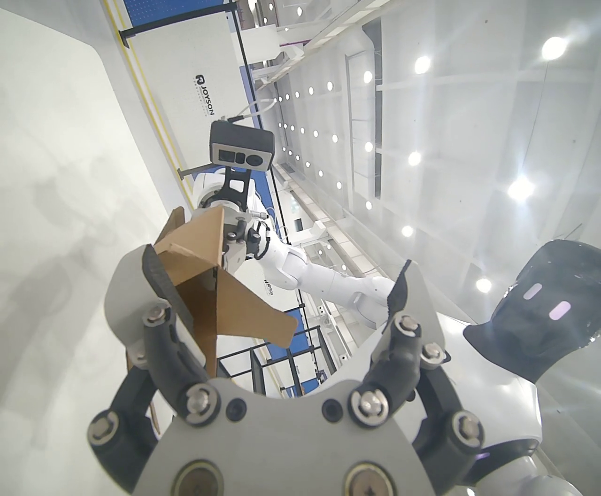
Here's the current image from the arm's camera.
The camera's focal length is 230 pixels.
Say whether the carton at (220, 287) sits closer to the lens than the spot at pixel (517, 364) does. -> Yep
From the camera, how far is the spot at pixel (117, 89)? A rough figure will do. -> 6 ft
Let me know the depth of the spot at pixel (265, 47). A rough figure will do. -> 14 ft
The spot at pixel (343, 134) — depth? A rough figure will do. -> 18 ft
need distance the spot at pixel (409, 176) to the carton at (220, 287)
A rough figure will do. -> 16 ft
